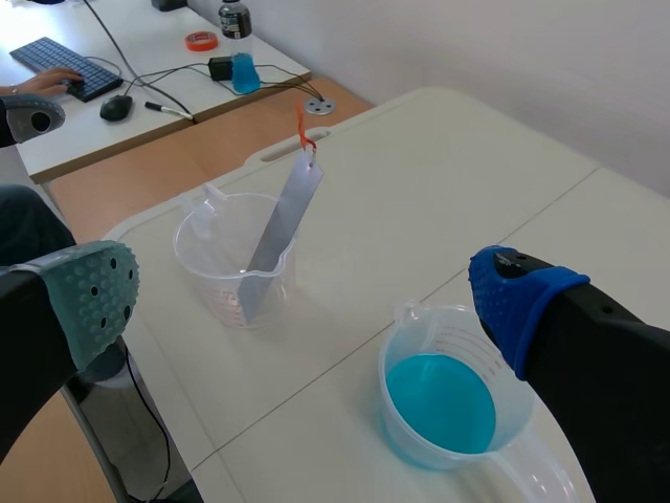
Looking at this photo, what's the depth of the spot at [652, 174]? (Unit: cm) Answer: 58.5
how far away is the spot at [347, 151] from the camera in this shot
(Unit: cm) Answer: 51.1
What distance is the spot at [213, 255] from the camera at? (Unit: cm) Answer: 35.3
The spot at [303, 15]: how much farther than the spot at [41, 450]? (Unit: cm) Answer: 54.4
